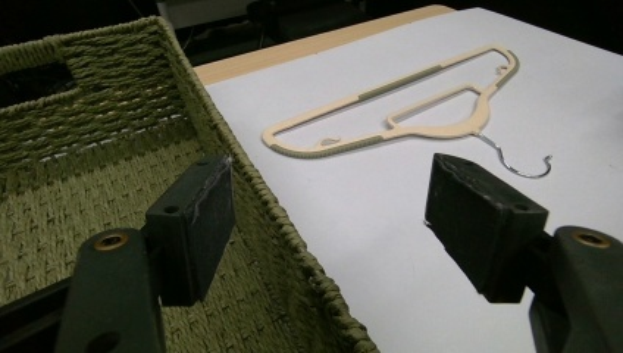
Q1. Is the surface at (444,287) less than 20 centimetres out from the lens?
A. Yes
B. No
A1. B.

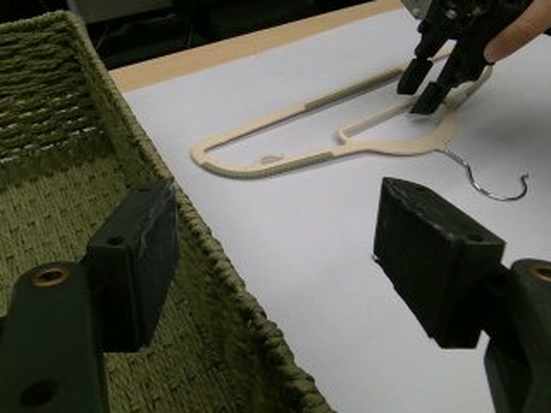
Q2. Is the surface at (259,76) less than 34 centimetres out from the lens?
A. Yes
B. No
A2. B.

